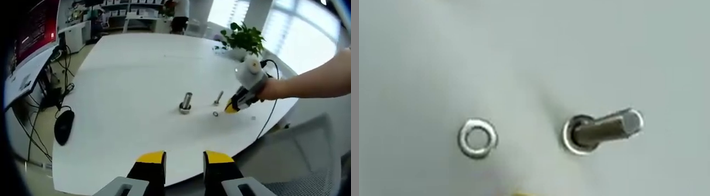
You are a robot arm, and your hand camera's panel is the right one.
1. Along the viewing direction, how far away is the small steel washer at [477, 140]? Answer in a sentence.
The picture puts the small steel washer at [477, 140] at a depth of 14.0 centimetres.
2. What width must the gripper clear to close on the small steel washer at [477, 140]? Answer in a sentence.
The small steel washer at [477, 140] measures 1.9 centimetres across.
